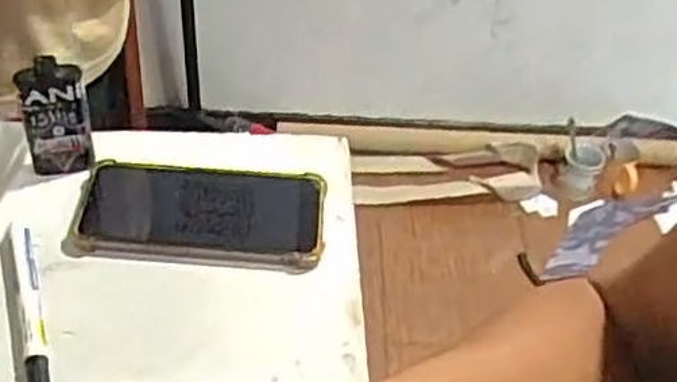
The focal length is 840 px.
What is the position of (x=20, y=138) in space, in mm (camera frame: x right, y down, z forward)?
(-233, -39, 591)

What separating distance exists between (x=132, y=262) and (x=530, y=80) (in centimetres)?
151.0

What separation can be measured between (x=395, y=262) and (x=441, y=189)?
0.217 m

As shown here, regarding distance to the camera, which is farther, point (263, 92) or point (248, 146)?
point (263, 92)

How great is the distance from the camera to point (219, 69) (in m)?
1.833

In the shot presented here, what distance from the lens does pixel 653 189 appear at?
6.256 feet

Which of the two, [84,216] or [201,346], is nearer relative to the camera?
[201,346]

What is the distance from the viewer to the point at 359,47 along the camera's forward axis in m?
1.843

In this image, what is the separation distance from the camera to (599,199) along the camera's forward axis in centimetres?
188.9

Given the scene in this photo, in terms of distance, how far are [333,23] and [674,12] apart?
0.691m

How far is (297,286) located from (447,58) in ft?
4.600

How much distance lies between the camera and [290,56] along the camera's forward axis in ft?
6.071

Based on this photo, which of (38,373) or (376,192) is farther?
(376,192)

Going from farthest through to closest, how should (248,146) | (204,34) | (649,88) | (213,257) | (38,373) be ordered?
(649,88) > (204,34) > (248,146) > (213,257) > (38,373)

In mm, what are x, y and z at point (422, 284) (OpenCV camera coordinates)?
(162, 186, 1721)

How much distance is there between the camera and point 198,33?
5.773 feet

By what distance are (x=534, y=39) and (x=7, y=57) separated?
126.1 cm

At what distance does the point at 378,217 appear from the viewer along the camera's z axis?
5.963 feet

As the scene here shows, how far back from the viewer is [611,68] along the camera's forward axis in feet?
6.321

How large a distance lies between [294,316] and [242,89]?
1398 millimetres

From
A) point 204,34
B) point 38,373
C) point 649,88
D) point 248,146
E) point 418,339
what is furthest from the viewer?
point 649,88

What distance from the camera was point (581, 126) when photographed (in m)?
1.962

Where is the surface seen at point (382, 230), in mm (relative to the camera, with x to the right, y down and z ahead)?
(86, 83, 1797)
